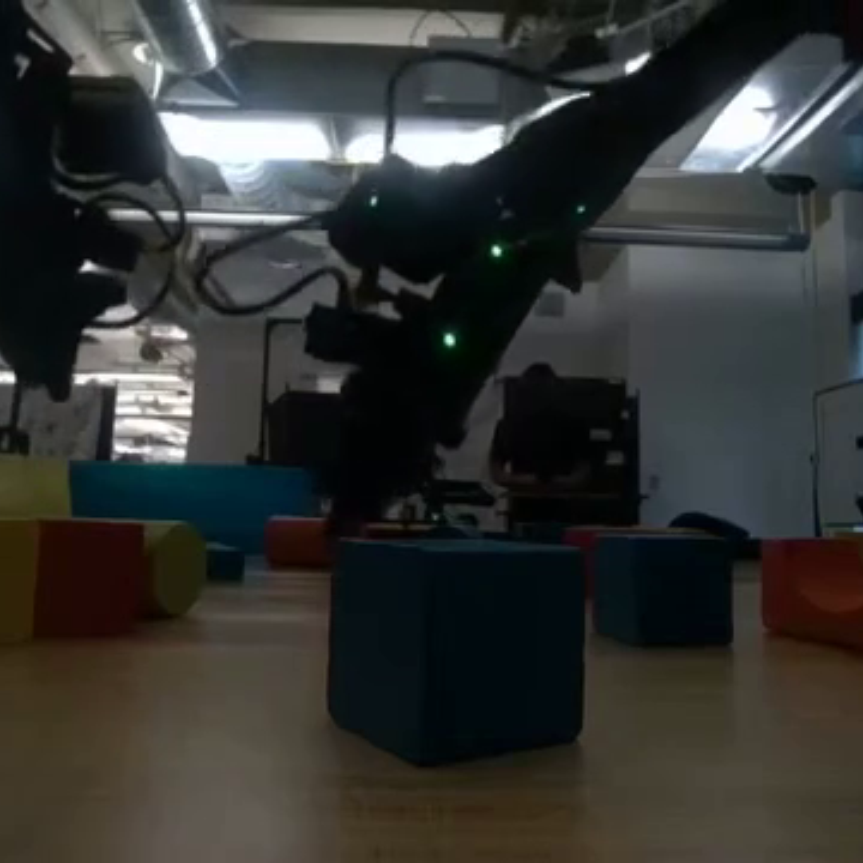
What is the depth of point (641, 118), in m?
0.453
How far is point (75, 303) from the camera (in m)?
0.496
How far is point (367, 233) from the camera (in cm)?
48.5
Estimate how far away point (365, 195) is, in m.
0.482
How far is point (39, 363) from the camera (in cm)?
54.5
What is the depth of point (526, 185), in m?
0.448
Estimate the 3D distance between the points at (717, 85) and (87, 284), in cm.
40.2
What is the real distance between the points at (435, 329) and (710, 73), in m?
0.213
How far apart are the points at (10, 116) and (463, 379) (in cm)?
33.8
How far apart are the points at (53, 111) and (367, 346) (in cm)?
29.1
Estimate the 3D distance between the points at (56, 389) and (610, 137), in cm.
41.3
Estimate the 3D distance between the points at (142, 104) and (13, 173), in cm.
10.6
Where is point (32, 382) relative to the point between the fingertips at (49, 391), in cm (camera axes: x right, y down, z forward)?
-1.8, -0.8, 1.1
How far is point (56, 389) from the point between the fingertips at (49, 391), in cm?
3.0
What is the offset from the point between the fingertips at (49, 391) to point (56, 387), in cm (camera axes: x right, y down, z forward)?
1.7, -0.2, -2.6
